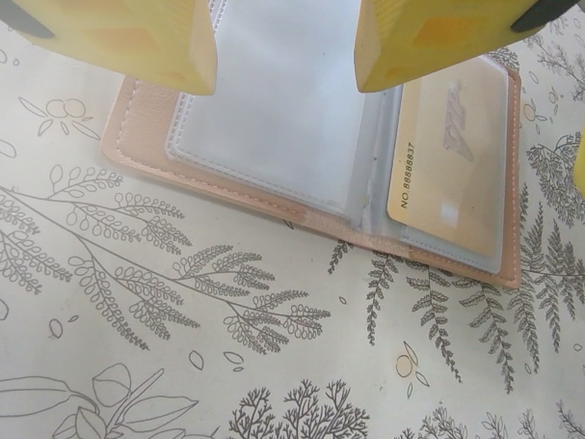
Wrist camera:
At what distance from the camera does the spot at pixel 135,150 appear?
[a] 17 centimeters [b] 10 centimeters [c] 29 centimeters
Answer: [b] 10 centimeters
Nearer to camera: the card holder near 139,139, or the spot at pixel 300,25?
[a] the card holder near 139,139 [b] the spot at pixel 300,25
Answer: [a] the card holder near 139,139
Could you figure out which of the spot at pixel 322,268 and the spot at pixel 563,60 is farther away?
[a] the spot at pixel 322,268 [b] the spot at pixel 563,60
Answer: [b] the spot at pixel 563,60
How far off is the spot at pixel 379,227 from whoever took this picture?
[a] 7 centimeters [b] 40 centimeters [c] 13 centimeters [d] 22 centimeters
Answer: [c] 13 centimeters
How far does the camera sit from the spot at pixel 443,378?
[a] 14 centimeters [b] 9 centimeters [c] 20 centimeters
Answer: [a] 14 centimeters
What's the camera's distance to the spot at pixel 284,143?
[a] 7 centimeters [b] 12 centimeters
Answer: [b] 12 centimeters
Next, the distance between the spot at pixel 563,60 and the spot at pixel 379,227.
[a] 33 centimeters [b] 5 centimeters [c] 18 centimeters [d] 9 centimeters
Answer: [c] 18 centimeters
